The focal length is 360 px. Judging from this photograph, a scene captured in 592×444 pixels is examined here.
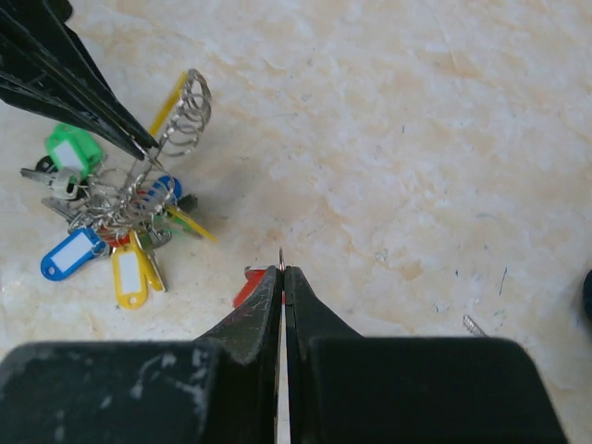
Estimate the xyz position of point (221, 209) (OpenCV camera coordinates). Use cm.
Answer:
(-5.9, -1.2, 29.0)

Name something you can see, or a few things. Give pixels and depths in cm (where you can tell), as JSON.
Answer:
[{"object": "keyring", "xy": [188, 113]}, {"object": "small metal scrap", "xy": [472, 324], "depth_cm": 28.0}, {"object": "red tag", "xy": [248, 283]}]

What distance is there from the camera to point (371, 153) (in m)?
0.31

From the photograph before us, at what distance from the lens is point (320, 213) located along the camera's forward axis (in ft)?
0.97

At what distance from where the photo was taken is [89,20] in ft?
1.08

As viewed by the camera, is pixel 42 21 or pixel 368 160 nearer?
pixel 42 21

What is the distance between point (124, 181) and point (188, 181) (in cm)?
5.0

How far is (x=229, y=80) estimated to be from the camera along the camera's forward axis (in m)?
0.32

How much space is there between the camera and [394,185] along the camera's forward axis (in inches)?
12.09

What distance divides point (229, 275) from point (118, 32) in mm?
246

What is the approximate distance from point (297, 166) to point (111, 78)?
0.18m

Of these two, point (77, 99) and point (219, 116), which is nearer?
point (77, 99)

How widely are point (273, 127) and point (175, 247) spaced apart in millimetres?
130

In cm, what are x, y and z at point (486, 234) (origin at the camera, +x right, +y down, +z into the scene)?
(15.9, 0.8, 30.2)

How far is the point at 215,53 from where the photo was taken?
1.081 ft

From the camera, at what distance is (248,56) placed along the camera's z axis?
331 mm

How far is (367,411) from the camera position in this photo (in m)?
0.03

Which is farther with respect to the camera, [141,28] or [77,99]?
[141,28]
